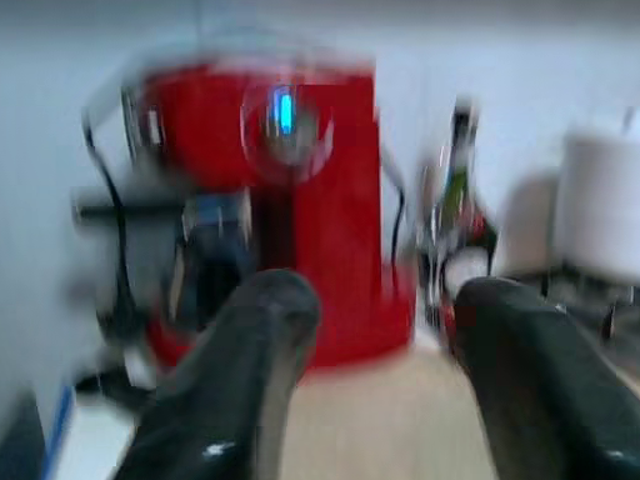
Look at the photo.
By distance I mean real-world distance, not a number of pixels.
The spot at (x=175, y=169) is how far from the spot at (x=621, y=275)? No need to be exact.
53 cm

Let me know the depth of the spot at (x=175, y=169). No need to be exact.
44 cm

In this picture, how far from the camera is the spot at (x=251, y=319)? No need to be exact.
8 cm

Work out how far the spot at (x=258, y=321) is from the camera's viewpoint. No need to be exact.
8 cm

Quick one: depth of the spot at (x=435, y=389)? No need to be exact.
46 cm

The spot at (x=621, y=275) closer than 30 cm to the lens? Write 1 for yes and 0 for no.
0

